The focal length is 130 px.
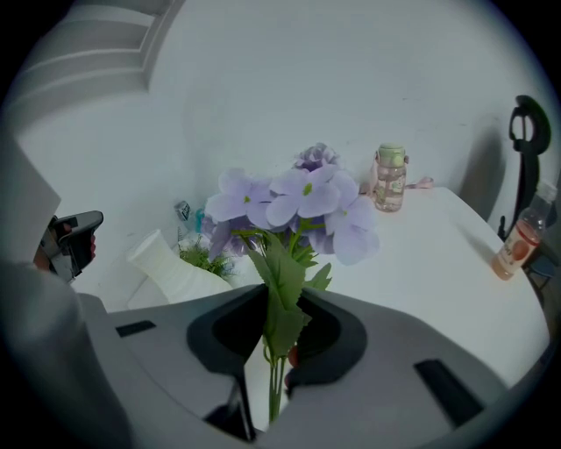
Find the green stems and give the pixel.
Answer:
[274, 368]

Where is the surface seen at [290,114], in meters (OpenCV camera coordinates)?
(0.026, -0.339, 0.353)

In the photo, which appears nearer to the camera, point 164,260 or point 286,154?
point 164,260

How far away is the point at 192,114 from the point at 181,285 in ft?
2.08

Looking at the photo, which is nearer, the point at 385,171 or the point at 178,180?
the point at 385,171

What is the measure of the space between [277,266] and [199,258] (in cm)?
27.3

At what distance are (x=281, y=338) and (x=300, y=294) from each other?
0.148 feet

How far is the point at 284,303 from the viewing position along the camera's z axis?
0.291ft

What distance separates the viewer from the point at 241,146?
0.46m

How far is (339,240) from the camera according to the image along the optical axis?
8.4 centimetres

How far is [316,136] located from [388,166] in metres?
0.24

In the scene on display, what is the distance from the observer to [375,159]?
0.28 m

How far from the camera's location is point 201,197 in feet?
2.19

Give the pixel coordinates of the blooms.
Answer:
(294,206)

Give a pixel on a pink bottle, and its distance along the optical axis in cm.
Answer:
(390, 179), 26.9 cm

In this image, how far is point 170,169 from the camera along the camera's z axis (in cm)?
53.6

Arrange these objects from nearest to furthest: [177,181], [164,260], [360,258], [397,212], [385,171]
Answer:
[360,258] < [164,260] < [385,171] < [397,212] < [177,181]

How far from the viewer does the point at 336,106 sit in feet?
1.01

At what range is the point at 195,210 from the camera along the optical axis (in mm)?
643

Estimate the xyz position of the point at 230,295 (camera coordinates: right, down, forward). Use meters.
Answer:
(-0.035, 0.049, 0.078)
